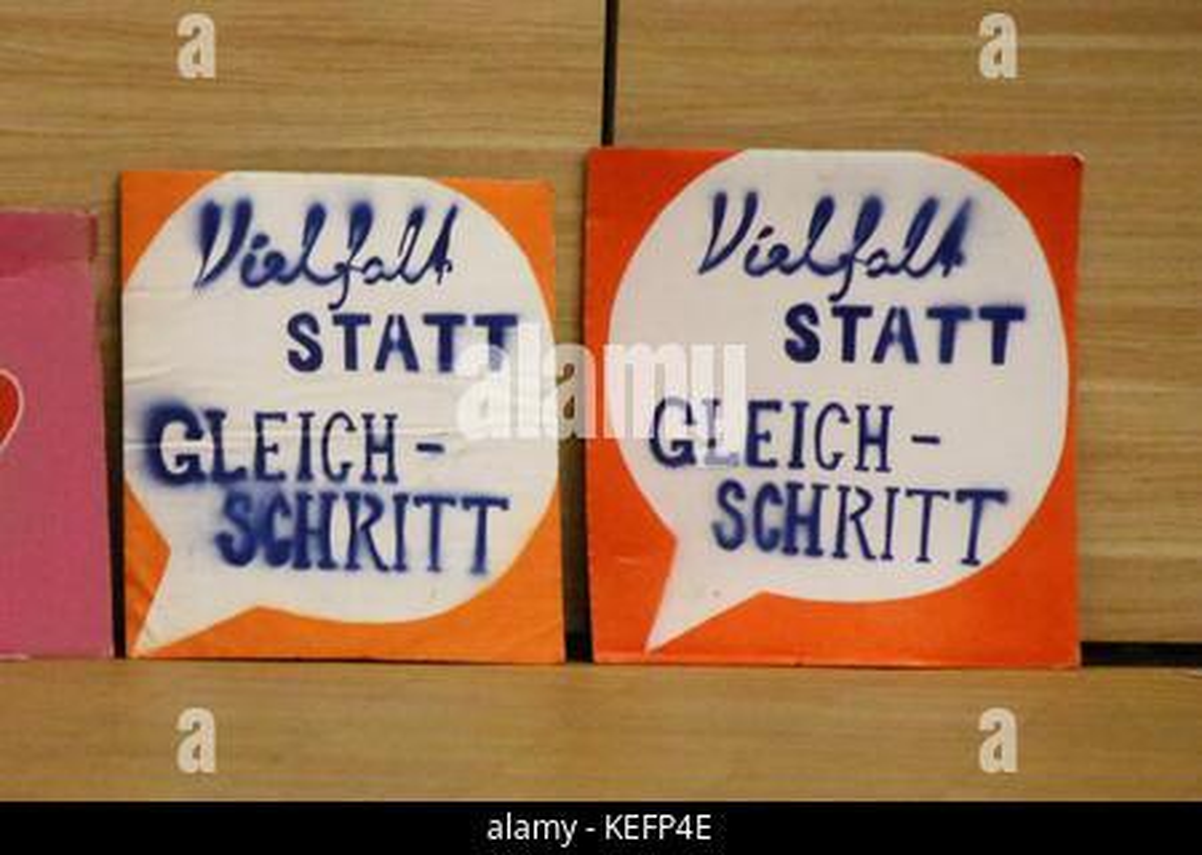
What's the orange placard seen at <832, 407>'s width?
A) 29 centimetres B) 121 centimetres C) 60 centimetres
Answer: A)
